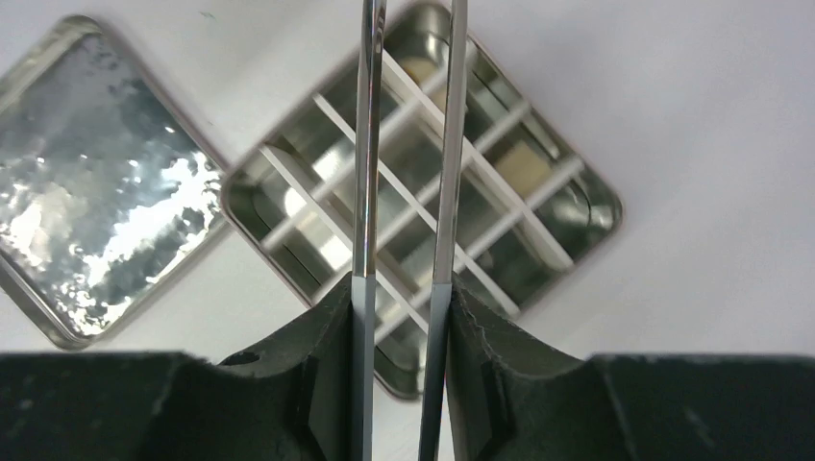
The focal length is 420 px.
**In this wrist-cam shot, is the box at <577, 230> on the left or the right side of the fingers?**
Pretty sure it's right.

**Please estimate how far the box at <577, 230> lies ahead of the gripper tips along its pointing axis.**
It's 9.8 centimetres.

